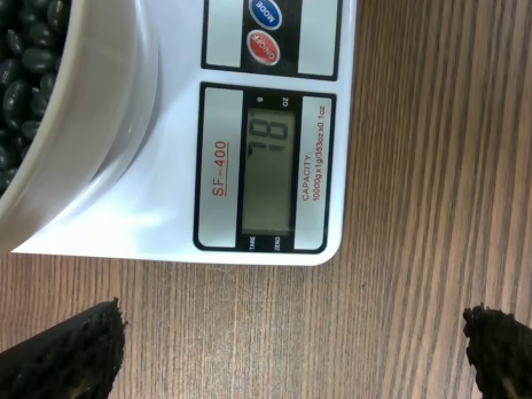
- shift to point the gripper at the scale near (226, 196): 3 cm left / 0 cm up
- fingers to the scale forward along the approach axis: 7 cm
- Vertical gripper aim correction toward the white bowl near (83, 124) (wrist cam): up
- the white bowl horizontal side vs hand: left
